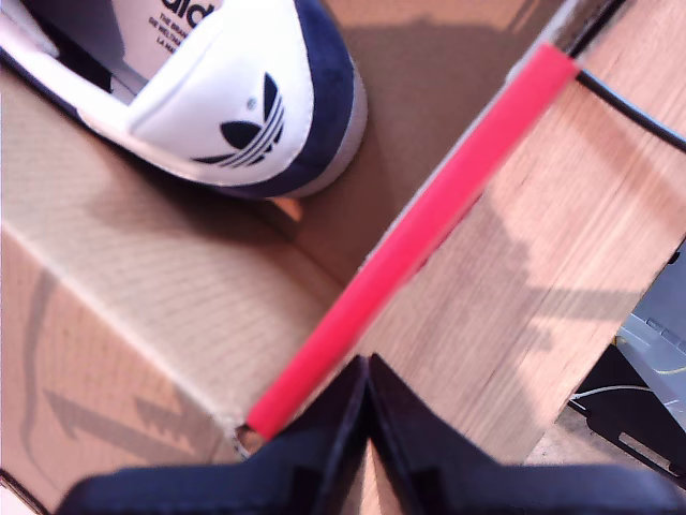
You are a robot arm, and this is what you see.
Input: Work out how far the spot at x=543, y=147 is from the camera's viewpoint.
Output: I'd say 17.4 cm.
Input: Work out how far the spot at x=566, y=391 is from the camera's viewpoint.
Output: I'd say 18.4 cm.
Input: Work out how far the spot at x=504, y=140 is from the camera's viewpoint.
Output: I'd say 7.4 cm.
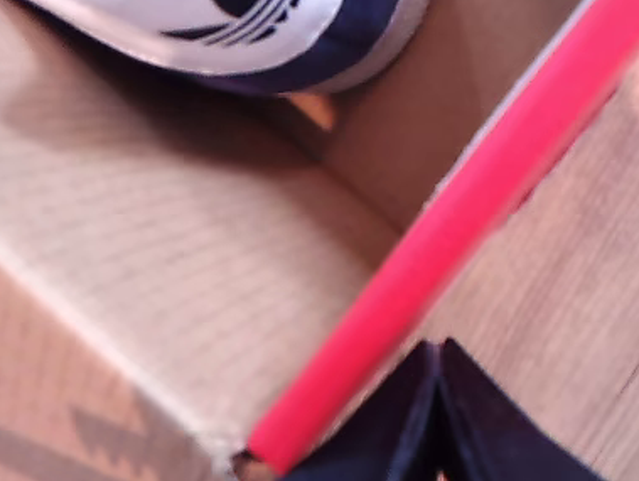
Input: Work out how far the spot at x=277, y=120 is from the camera's viewpoint.
Output: I'd say 20.1 cm.
Input: Work out how far the spot at x=602, y=117 is from the camera's viewpoint.
Output: I'd say 17.4 cm.
Input: Work out how far the spot at x=417, y=110 is from the camera's viewpoint.
Output: I'd say 19.1 cm.
